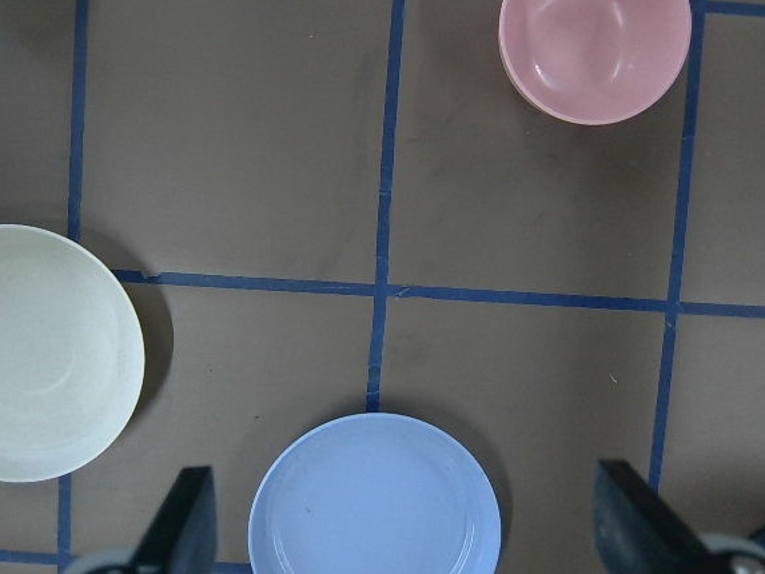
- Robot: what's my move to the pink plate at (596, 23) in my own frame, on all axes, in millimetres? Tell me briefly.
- Travel 175mm right, 200mm up and 345mm forward.
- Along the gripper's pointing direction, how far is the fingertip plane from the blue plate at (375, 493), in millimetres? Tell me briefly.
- Approximately 331mm.
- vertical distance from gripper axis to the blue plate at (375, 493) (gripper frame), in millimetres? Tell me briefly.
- 176mm down relative to the gripper axis.
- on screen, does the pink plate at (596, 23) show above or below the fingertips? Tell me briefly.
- In the image, the pink plate at (596, 23) is above the fingertips.
